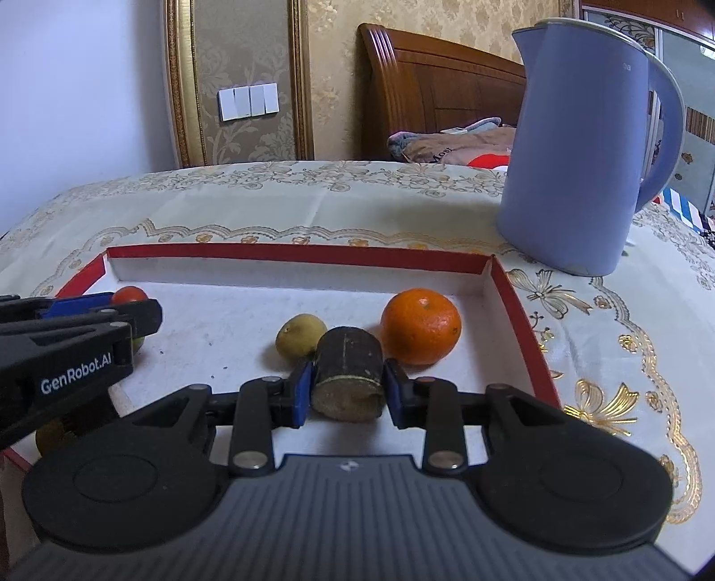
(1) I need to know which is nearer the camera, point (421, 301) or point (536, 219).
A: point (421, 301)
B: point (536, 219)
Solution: A: point (421, 301)
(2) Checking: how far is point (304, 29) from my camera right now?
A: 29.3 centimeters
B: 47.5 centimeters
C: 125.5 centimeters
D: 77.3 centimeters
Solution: D: 77.3 centimeters
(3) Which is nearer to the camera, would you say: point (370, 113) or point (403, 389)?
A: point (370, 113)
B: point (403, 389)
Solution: B: point (403, 389)
